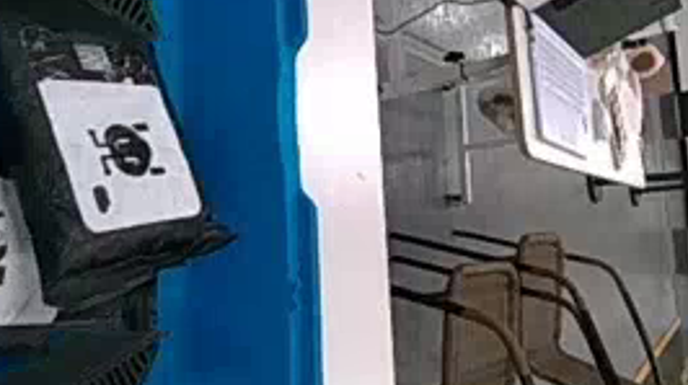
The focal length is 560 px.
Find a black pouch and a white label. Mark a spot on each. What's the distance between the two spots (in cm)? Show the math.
Black pouch: pixel (117, 218), depth ≈ 21.9 cm
White label: pixel (115, 133), depth ≈ 23.7 cm
Gap in the image plane ≈ 3.6 cm
Depth gap = 23.7 - 21.9 = 1.8 cm
Distance = √(gap in the image plane² + depth gap²) = √(3.6² + 1.8²) = 4.0 cm
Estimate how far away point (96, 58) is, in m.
0.247
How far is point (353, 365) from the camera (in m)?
0.432
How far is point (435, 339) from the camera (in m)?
2.143
